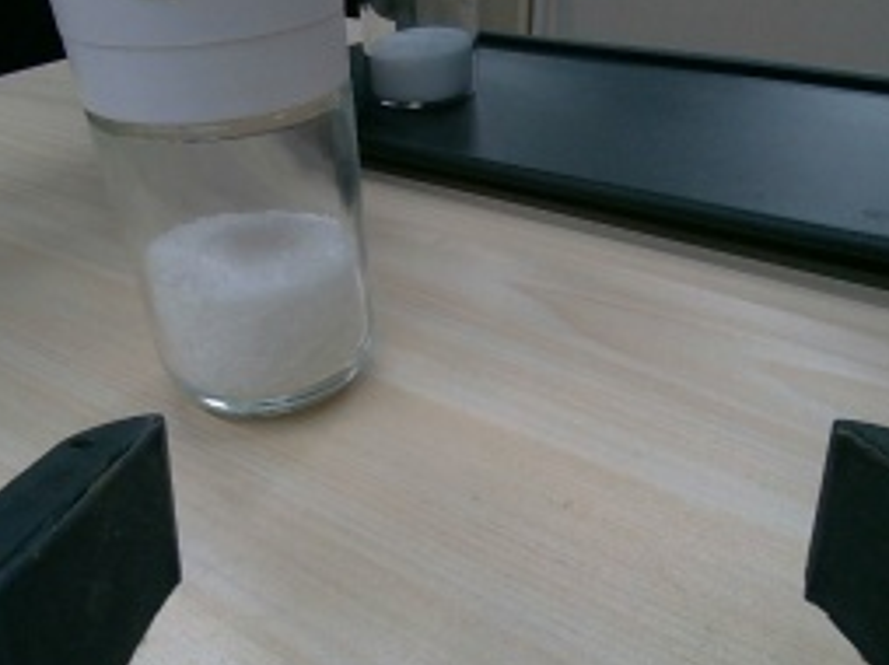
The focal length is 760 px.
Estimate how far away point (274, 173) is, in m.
0.161
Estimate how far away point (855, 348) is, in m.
0.225
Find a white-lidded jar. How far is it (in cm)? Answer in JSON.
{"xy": [204, 57], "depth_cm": 14.2}
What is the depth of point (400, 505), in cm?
18.1
